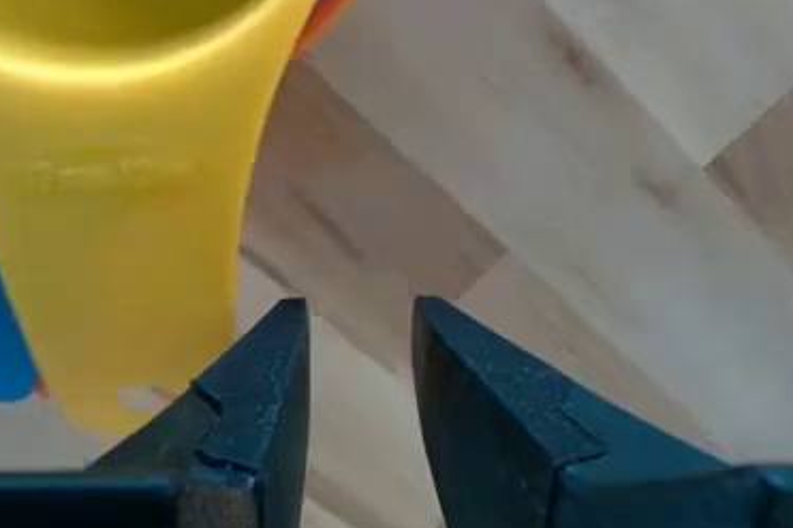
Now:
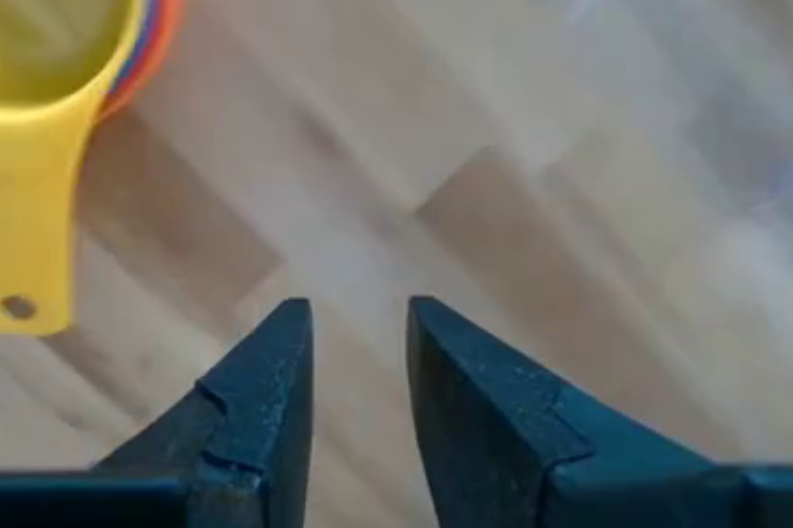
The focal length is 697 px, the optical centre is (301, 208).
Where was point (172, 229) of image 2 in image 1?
[336, 217]
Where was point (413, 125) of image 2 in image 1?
[718, 25]
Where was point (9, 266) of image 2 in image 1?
[127, 339]
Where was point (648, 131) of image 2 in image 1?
out of view
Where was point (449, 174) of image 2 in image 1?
[768, 100]
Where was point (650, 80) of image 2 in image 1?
out of view
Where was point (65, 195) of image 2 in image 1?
[227, 215]
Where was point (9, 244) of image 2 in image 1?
[126, 307]
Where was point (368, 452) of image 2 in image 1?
hidden
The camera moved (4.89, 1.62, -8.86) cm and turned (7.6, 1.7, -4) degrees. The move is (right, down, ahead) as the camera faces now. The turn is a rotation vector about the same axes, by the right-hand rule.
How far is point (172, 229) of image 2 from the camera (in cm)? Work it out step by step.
Match in image 1: (336, 217)
Lens distortion: small
Without the rotation = (336, 217) rotated by (-7.6, -1.7, 4) degrees = (312, 312)
Disparity in x = 312 − 172 = 140 px
Pixels from centre = 312 − 301 = 11 px
Depth = (focal length × move right − pixels from centre × move ahead) ÷ disparity = (697 × 4.89 − 11 × (-8.86)) ÷ 140 = (3408.33 − (-97.46)) ÷ 140 = 3505.79 ÷ 140 = 25.0 cm
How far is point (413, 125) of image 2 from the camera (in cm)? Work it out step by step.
Match in image 1: (718, 25)
Lens distortion: small
Without the rotation = (718, 25) rotated by (-7.6, -1.7, 4) degrees = (690, 151)
Disparity in x = 690 − 413 = 277 px
Pixels from centre = 690 − 301 = 389 px
Depth = (focal length × move right − pixels from centre × move ahead) ÷ disparity = (697 × 4.89 − 389 × (-8.86)) ÷ 277 = (3408.33 − (-3446.54)) ÷ 277 = 6854.87 ÷ 277 = 24.7 cm
